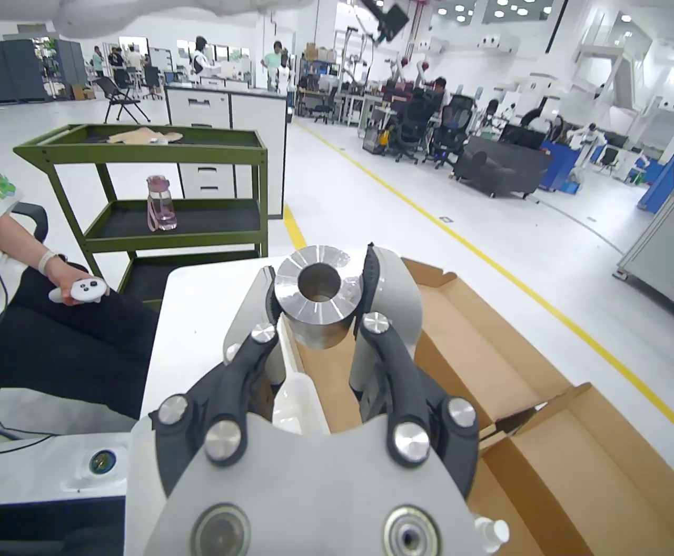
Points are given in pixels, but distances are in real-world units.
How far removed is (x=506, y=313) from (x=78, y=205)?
3.14 metres

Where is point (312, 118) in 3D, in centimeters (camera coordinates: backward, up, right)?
(-566.6, 341.7, -41.8)

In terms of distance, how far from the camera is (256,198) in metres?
1.28

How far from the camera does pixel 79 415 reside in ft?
2.67

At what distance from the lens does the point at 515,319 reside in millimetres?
1384

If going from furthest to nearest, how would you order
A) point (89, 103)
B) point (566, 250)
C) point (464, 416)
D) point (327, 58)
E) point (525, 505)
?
point (327, 58) > point (89, 103) > point (566, 250) > point (525, 505) > point (464, 416)

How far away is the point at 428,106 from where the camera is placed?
373.5 cm

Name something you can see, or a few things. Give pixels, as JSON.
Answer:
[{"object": "shiny metal cylinder", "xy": [318, 301]}, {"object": "green cart", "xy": [143, 201]}]

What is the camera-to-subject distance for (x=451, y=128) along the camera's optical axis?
379.2 centimetres

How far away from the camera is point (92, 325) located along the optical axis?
589mm

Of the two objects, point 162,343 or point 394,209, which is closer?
point 162,343

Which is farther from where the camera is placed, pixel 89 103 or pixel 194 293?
pixel 89 103

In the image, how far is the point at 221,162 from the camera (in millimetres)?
804

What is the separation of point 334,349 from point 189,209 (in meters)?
1.07

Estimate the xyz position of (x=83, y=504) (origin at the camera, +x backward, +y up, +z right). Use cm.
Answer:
(-41.0, -44.8, -46.5)

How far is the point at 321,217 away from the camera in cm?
215.2

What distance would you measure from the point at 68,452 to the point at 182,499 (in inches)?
29.26

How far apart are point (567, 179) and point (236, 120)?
4.52m
